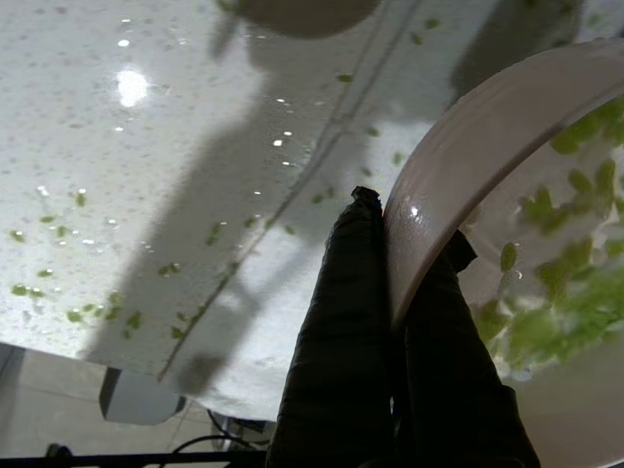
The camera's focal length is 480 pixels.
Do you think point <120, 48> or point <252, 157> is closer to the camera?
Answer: point <120, 48>
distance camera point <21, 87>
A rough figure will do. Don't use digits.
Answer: twenty-six centimetres
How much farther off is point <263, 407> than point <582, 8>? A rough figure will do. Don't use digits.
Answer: nine centimetres
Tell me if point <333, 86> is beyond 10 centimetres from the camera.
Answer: yes
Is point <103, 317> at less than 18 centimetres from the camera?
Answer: no
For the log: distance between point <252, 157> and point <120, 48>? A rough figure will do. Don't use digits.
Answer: nine centimetres
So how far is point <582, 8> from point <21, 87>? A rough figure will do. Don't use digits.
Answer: thirty-four centimetres
